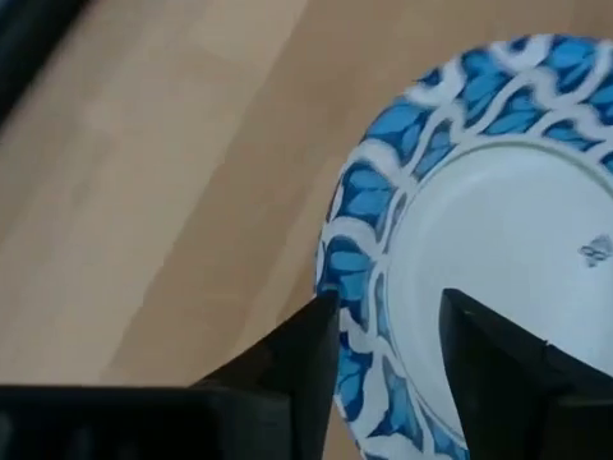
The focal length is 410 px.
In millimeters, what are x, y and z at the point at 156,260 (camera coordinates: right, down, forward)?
(-69, 14, 200)

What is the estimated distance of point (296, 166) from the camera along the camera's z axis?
0.691 feet

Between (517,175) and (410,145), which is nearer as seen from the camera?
(410,145)

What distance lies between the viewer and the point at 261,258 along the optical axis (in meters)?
0.201

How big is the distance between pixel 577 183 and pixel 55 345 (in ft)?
0.795

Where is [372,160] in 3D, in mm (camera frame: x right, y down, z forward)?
(23, -24, 140)

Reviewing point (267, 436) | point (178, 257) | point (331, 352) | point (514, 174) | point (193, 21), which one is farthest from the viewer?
point (193, 21)

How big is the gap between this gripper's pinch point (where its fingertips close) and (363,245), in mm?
33

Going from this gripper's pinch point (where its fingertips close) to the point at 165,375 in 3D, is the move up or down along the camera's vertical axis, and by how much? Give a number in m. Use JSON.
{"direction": "down", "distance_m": 0.044}

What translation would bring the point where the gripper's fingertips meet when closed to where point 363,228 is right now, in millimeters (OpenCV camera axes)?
(-3, -21, 30)

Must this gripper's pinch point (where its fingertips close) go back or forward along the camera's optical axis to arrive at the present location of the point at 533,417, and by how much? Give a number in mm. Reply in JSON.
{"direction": "back", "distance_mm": 52}

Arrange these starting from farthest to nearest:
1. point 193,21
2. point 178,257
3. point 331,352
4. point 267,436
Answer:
point 193,21
point 178,257
point 331,352
point 267,436

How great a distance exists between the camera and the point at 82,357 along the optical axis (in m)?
0.190

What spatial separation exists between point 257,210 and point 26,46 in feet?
0.435

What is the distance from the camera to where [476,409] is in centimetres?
7.4

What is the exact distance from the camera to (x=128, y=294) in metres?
0.196

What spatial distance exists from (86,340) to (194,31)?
161 millimetres

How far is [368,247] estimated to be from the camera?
0.137 metres

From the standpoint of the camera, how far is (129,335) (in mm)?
193

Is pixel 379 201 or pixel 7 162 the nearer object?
pixel 379 201

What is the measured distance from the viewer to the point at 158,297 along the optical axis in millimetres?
196

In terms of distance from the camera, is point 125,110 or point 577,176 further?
point 125,110

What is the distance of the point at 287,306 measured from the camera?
7.74 inches

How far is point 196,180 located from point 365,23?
0.418ft

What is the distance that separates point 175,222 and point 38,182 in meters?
0.066

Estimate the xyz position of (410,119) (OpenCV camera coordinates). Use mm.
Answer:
(37, -39, 143)

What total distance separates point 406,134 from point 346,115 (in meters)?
0.080
